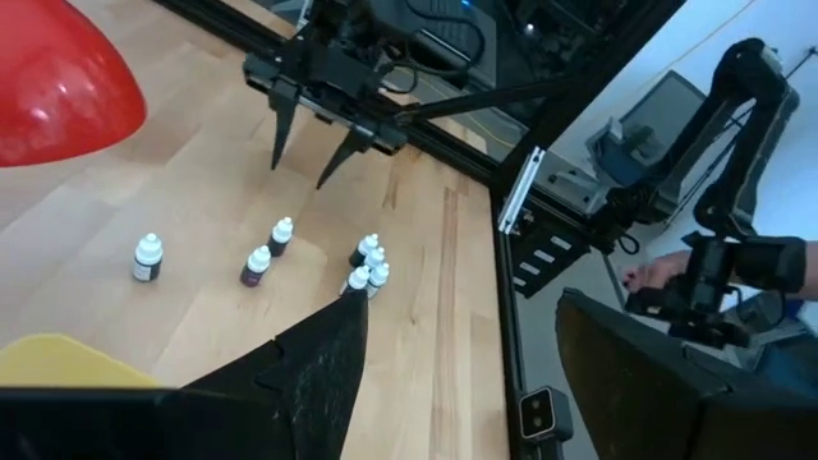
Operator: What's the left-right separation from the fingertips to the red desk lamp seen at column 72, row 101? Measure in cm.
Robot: left: 16.8 cm
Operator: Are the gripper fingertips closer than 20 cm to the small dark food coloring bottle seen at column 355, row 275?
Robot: no
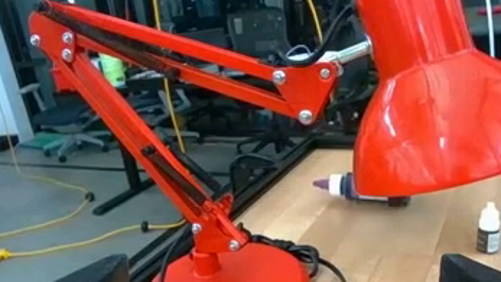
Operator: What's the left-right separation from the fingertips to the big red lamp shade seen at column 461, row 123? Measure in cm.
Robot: right: 10.0 cm
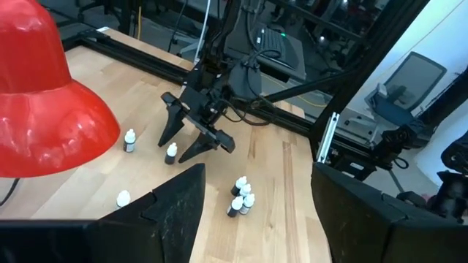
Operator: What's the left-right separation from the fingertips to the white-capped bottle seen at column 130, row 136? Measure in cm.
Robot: left: 20.2 cm
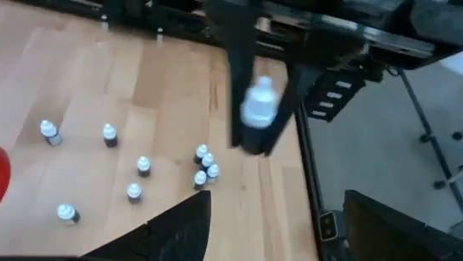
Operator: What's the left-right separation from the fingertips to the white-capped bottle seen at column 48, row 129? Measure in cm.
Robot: left: 30.5 cm
